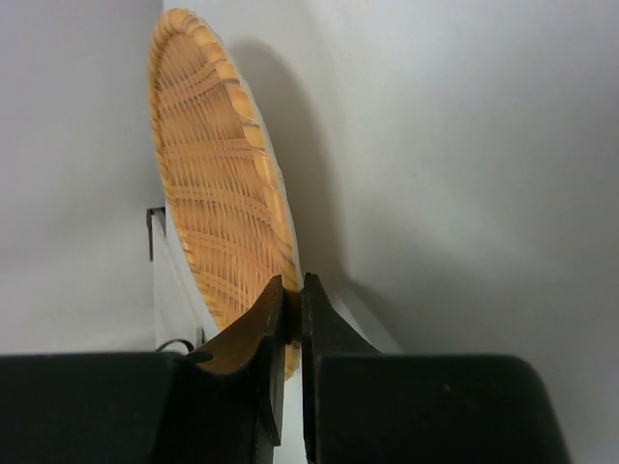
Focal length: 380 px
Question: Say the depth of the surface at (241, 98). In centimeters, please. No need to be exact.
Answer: 13 centimeters.

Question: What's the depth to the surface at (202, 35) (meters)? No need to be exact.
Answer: 0.14 meters.

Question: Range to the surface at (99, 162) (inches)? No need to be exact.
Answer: 16 inches.

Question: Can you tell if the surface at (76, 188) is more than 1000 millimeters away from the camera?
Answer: No.

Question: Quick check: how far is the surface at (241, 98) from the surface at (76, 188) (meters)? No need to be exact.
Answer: 0.38 meters.

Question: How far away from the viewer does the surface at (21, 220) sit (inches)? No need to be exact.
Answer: 16 inches.

